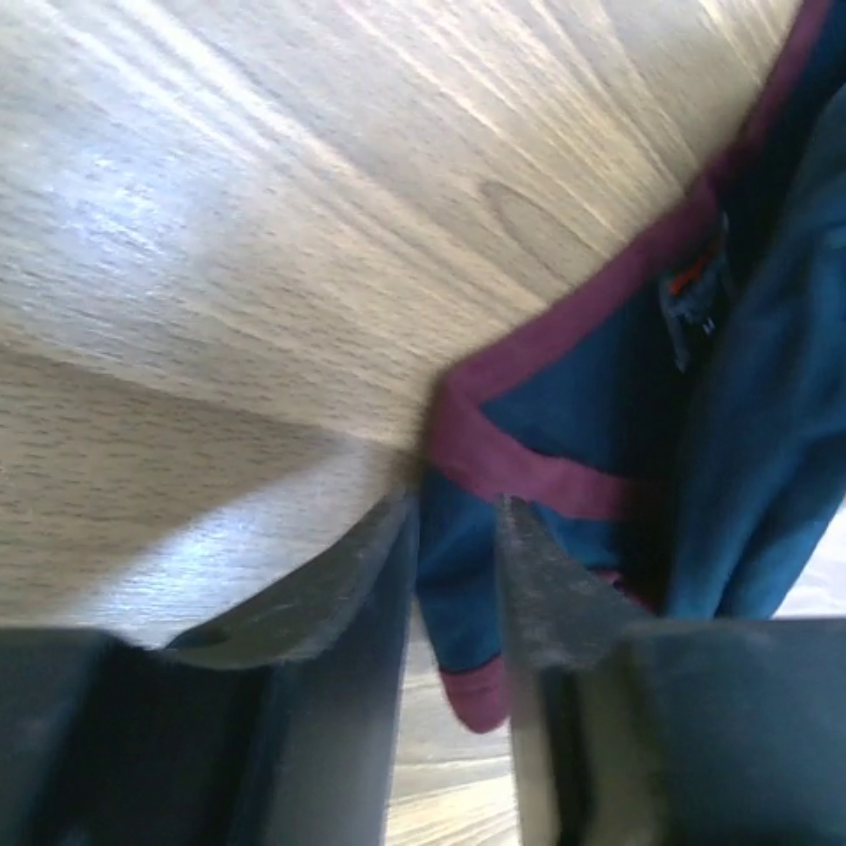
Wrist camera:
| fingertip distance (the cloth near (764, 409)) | 11 cm |
